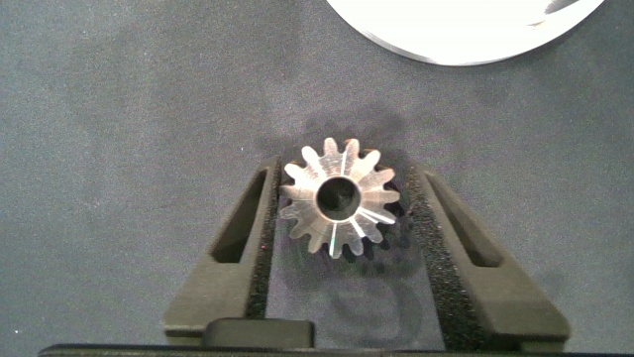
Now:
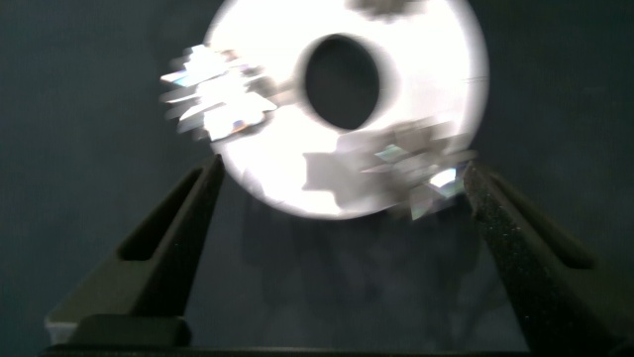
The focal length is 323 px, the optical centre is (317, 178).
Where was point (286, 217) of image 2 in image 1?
[357, 43]
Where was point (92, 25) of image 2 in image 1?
out of view
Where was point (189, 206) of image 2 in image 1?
on the gripper
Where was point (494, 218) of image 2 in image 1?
on the gripper
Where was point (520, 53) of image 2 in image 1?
out of view
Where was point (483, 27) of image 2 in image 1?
out of view
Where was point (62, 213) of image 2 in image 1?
out of view
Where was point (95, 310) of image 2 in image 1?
on the gripper
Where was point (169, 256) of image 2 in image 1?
on the gripper
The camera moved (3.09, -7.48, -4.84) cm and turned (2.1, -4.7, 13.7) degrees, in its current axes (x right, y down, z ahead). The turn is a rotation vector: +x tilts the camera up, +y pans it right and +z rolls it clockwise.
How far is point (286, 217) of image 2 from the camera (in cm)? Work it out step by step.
In image 1: (357, 43)
Lens distortion: small
Corrected for the turn = (357, 43) rotated by (-2.1, 4.7, -13.7) degrees = (351, 47)
Shift in y = 47 - 217 = -170 px
Pixels from centre = 47 - 178 = -131 px
Depth = (focal length × move down - pixels from centre × move ahead) / shift = (323 × (-7.48) - (-131) × (-4.84)) / (-170) = (-2416.04 - 634.04) / (-170) = -3050.08 / (-170) = 17.9 cm
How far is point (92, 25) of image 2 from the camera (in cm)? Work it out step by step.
In image 1: out of view, so can't triangulate
Depth ≈ 17.3 cm
